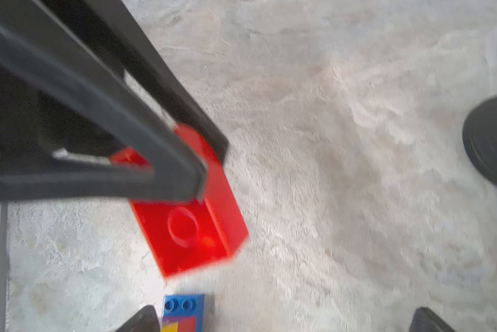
Input: Which direction, left or right, aligns the end effector with the blue brick?
A: left
B: right
Output: A
Input: Along the gripper's pointing direction, would the blue brick lie beyond a 40 mm advance?
A: Yes
B: No
Output: A
